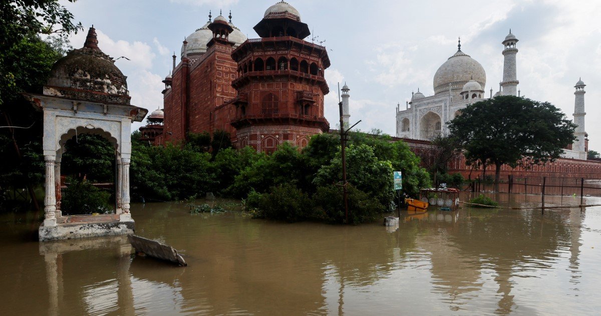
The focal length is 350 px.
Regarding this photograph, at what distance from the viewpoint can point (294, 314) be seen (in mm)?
4734

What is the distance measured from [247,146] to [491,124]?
2367 centimetres

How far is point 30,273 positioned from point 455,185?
32.9 metres

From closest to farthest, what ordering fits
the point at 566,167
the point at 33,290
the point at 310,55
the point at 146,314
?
the point at 146,314 → the point at 33,290 → the point at 310,55 → the point at 566,167

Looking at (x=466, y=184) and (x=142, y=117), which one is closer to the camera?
(x=142, y=117)

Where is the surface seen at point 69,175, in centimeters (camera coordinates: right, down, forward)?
(-1244, 96, 1866)

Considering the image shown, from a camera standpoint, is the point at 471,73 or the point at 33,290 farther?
the point at 471,73

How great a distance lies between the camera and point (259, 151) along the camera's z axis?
25.8 meters

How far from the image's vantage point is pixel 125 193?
32.9 ft

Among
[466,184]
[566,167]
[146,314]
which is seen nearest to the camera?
[146,314]

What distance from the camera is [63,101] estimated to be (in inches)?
361

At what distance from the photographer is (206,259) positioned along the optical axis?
755cm

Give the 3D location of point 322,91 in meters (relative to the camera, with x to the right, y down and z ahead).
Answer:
(1.86, -5.59, 28.98)

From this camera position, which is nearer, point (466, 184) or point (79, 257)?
point (79, 257)

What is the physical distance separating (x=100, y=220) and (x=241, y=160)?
44.0ft

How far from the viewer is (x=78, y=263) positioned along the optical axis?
7.14m

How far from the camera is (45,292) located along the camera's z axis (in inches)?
217

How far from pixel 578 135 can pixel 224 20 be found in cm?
5776

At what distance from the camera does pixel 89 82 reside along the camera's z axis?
9.67 meters

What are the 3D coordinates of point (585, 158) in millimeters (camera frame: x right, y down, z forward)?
(48425, 128, 58844)

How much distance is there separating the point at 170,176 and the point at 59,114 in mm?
11773

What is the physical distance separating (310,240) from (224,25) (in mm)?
29230

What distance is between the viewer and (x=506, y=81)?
44375 mm
